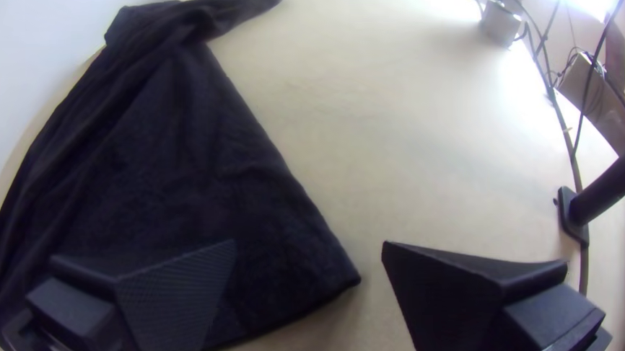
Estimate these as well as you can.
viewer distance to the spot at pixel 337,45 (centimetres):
22.6
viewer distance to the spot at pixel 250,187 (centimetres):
14.1
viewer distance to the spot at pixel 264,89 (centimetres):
18.9
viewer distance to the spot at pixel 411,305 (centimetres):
7.8
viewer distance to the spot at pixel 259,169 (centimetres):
14.6
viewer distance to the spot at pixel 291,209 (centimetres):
13.4
